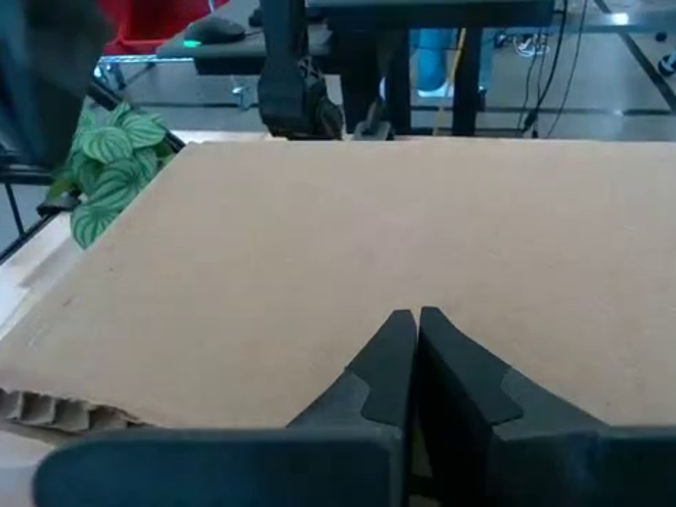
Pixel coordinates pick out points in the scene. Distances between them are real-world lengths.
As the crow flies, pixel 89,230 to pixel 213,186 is four hundred seven millimetres.
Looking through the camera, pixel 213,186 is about one hundred eighty-nine millimetres away.
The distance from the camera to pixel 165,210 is one hundred eighty-two millimetres.
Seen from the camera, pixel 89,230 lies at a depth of five hundred twenty-eight millimetres.
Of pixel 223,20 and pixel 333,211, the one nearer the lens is pixel 333,211.
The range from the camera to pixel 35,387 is one hundred twenty-five millimetres.
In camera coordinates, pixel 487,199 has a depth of one hundred sixty-two millimetres.
